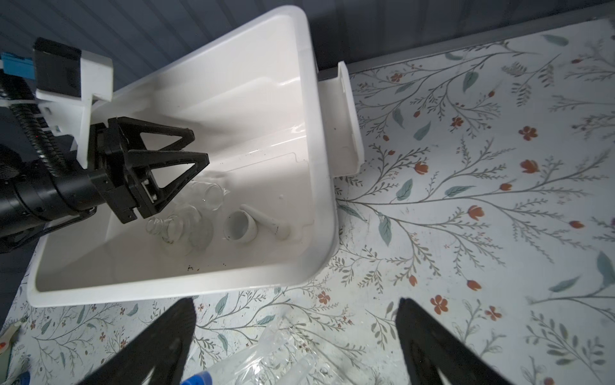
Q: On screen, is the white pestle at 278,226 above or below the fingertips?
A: above
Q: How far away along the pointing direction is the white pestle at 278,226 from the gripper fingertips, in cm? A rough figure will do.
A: 21
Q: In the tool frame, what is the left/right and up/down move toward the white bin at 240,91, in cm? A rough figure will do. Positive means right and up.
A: -7, 7
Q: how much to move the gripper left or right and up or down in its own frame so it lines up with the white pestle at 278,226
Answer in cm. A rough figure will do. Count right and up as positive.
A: -2, -11
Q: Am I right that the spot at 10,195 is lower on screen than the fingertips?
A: no
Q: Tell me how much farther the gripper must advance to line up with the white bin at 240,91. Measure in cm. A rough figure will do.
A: 24
